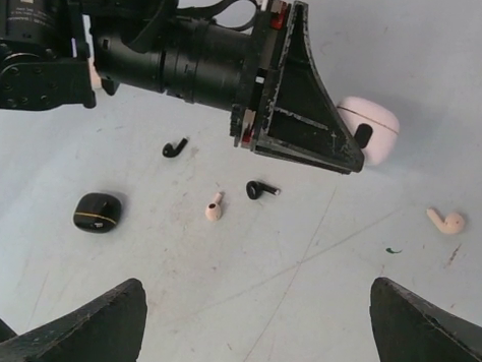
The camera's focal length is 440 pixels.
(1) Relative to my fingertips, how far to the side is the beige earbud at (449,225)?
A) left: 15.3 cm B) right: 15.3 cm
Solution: B) right: 15.3 cm
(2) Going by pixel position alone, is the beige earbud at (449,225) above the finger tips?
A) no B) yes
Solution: B) yes
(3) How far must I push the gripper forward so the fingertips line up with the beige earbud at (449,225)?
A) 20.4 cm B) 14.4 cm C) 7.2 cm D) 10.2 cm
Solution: B) 14.4 cm
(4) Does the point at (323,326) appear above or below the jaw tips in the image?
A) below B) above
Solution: A) below
